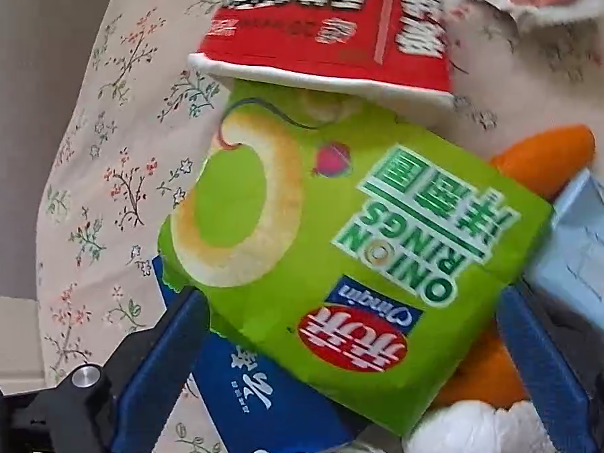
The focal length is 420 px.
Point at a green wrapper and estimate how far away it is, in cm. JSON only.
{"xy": [344, 242], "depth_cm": 13.1}
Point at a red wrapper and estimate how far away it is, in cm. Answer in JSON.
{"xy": [333, 2], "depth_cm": 14.0}
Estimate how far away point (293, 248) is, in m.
0.134
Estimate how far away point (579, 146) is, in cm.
15.4
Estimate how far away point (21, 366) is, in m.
0.218
